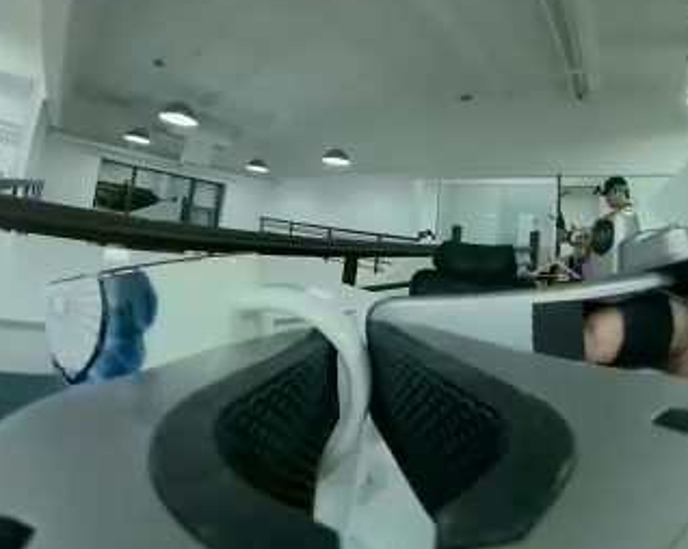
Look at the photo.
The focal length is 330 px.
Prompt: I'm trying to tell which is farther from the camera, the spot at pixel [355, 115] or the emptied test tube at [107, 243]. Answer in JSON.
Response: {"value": null}

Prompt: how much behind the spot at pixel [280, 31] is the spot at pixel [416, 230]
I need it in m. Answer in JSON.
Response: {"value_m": 2.63}

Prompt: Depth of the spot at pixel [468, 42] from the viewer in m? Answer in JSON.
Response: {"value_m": 3.05}

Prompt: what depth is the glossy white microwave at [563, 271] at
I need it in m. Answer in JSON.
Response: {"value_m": null}

